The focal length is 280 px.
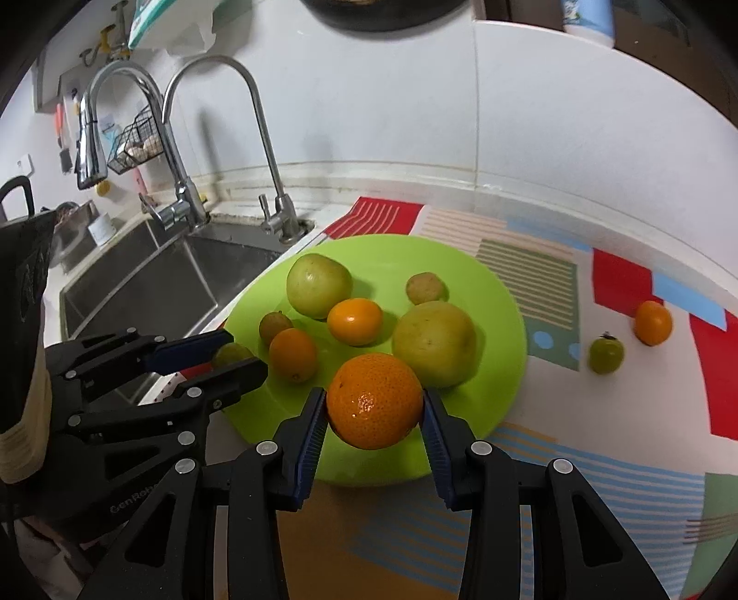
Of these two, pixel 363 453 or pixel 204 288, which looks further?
pixel 204 288

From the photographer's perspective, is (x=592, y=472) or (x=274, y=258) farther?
(x=274, y=258)

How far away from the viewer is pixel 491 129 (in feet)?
0.773

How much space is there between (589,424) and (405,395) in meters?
0.140

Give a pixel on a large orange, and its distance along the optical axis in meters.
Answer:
(375,400), 0.097 meters

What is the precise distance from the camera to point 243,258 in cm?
35.8

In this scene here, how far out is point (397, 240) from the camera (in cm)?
26.1

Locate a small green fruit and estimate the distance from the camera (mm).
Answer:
[605,354], 147 mm

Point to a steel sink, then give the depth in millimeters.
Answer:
[152,282], 374 millimeters

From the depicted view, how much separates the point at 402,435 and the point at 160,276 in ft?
1.572

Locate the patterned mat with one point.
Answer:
(646, 416)

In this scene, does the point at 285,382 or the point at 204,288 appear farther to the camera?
the point at 204,288

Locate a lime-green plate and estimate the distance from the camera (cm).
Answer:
(489,286), 20.6 cm

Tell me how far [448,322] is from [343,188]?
0.302 meters

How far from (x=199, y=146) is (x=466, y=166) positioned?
54.9cm

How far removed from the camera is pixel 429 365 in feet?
0.469

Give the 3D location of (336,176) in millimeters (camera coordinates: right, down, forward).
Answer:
(-52, -199, 363)

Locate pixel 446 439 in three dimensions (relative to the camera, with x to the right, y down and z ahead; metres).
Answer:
(0.023, 0.039, 0.083)

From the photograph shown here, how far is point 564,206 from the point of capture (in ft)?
0.810

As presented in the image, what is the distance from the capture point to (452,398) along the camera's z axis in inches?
6.06

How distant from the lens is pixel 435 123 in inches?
10.29

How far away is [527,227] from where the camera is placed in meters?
0.273
